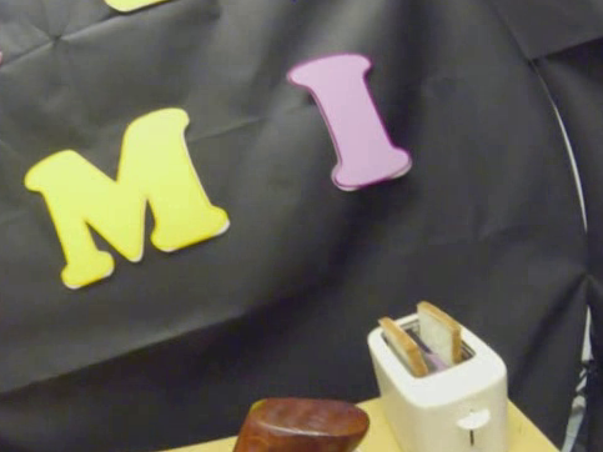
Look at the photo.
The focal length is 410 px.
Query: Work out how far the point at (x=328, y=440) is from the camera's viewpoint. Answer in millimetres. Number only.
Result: 76
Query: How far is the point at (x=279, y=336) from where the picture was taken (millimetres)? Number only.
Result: 734
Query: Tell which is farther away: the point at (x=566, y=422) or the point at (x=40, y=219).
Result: point at (x=566, y=422)
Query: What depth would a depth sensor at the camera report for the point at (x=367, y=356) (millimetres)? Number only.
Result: 758
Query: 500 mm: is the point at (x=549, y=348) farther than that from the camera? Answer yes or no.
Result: yes
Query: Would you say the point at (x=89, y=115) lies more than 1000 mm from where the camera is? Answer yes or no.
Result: no
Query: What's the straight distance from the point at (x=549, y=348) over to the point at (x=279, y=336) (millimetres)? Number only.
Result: 637
